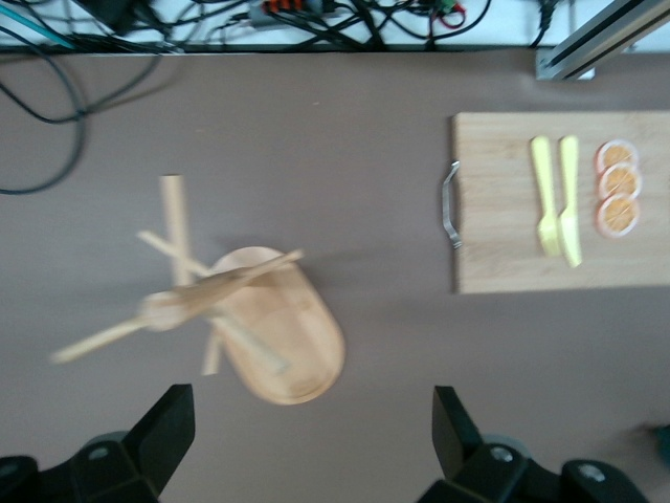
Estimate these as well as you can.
<question>I need to know if the spot at (227, 389) is closer than 30 cm to the camera.</question>
<answer>no</answer>
<question>How far from the camera would you say the spot at (412, 84) is in centimeters?</question>
<answer>54.1 cm from the camera.</answer>
<question>I need to know if the spot at (35, 38) is closer than 30 cm to the camera.</question>
<answer>no</answer>
<question>For this image, determine the depth of the spot at (108, 288). [centimeters]</question>
<answer>Roughly 52.3 cm from the viewpoint.</answer>
<question>Any idea how far the spot at (412, 84) is from the spot at (227, 389) in centimeters?</question>
<answer>About 47.5 cm apart.</answer>
<question>how about the spot at (631, 151), is it farther than 90 cm from the camera</question>
<answer>no</answer>
<question>From where this photo was taken, how far away is the spot at (7, 183) in centimeters?</question>
<answer>Around 51.1 cm.</answer>
<question>What is the distance between the camera and the spot at (179, 435) in centimeters?</question>
<answer>It's roughly 13.8 cm from the lens.</answer>
